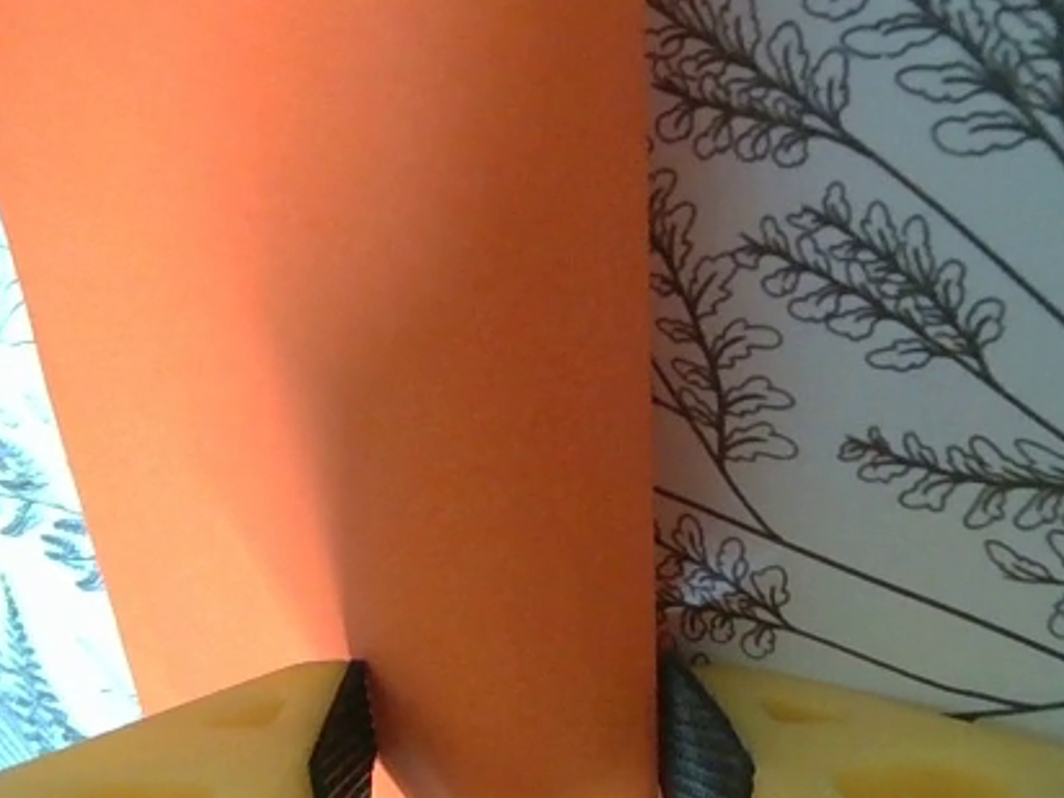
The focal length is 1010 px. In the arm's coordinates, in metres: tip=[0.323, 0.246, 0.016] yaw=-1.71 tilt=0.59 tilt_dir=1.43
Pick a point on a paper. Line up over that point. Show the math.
Paper: pixel (331, 215)
Where the gripper would land: (529, 701)
Error right in the image ≈ -0.020 m
Error up in the image ≈ 0.044 m
Image right, in the arm's axes = (cos(yaw), sin(yaw)) = (cos(-1.71), sin(-1.71)) = (-0.139, -0.990)
Image up, in the arm's axes = (-sin(yaw), cos(yaw)) = (0.990, -0.139)
Move = error right × image right + error up × image up = -0.020 × (-0.139, -0.990) + 0.044 × (0.990, -0.139) = (0.046, 0.014) m
New position = tip + move = (0.323, 0.246) + (0.046, 0.014) = (0.369, 0.260) m
Distance to move = √(0.046² + 0.014²) = 0.048 m
Already lined up (within 0.02 m)? 0.048 ≥ 0.02, so no
